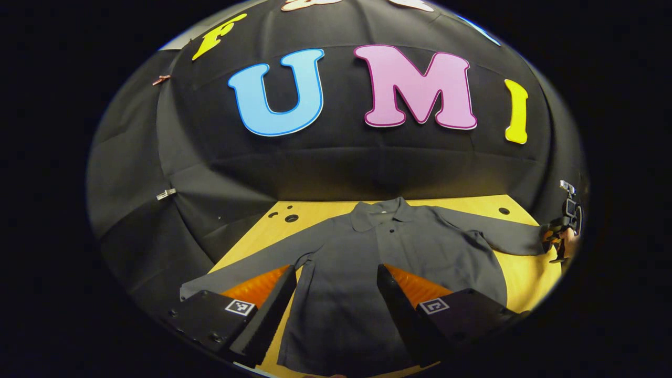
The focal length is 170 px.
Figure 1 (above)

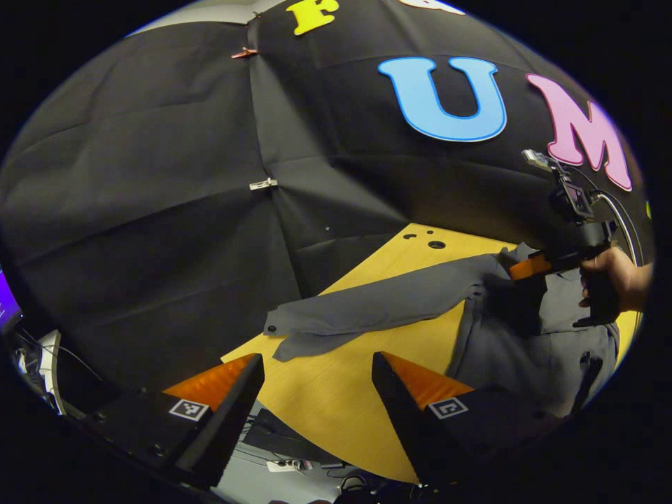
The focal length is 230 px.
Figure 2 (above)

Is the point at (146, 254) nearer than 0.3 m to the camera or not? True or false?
false
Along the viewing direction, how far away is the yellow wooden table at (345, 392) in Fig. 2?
It's 0.261 m away.
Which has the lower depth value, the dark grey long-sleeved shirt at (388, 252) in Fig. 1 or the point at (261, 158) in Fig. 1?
Closer: the dark grey long-sleeved shirt at (388, 252) in Fig. 1
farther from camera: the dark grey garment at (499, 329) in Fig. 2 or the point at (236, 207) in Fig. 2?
the point at (236, 207) in Fig. 2
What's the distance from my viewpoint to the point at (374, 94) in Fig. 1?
0.377 m.
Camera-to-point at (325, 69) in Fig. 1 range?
About 0.349 m from the camera.
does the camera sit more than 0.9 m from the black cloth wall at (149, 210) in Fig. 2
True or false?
false
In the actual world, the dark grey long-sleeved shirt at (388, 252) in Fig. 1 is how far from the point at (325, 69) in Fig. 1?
I'd say 0.597 m.
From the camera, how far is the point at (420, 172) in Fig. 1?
0.505 m.
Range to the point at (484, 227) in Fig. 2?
Estimated at 0.590 m.
